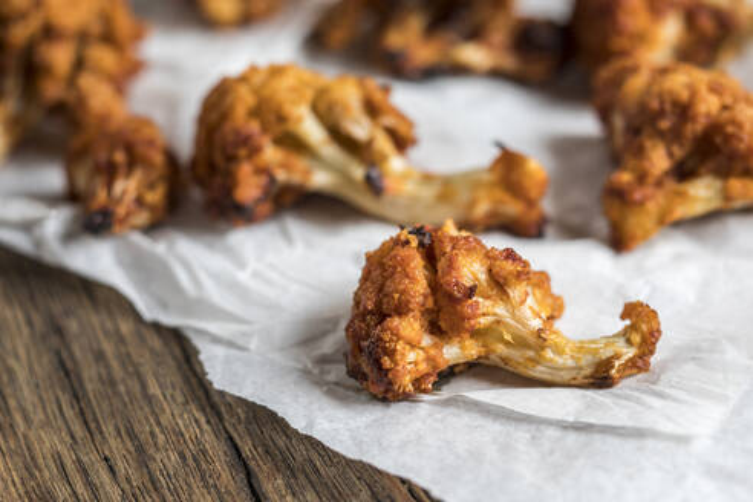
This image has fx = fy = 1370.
Which is farther out, the golden brown cauliflower piece located at x=343, y=155 or the surface at x=331, y=43?
Options: the golden brown cauliflower piece located at x=343, y=155 | the surface at x=331, y=43
the surface at x=331, y=43
Estimate depth: the surface at x=586, y=354.
Options: 10.7 cm | 20.9 cm | 5.5 cm | 2.8 cm
20.9 cm
How far off is the surface at x=649, y=237 from whoever took this picture?
Options: 23.8 cm | 39.7 cm
23.8 cm
Let me know whether the surface at x=637, y=268 is farther from the camera than 12 cm.
Options: Yes | No
Yes
Between the golden brown cauliflower piece located at x=343, y=155 and the surface at x=586, y=354, what's the distance?
Options: 8.9 cm | 6.2 cm
6.2 cm
